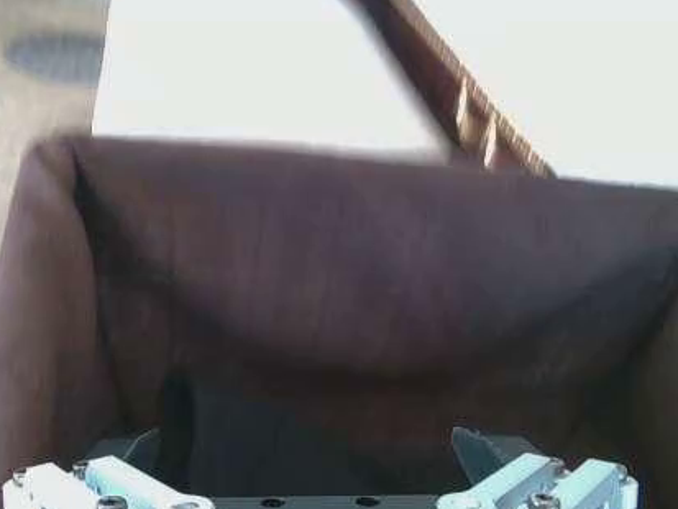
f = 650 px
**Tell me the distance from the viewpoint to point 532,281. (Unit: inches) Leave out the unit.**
15.7

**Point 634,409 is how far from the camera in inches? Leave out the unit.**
18.3

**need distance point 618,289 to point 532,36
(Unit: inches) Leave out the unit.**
18.8

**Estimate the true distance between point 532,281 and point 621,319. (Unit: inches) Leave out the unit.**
3.3

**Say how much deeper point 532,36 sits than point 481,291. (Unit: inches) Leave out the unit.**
16.2

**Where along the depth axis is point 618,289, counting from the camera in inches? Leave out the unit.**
16.5

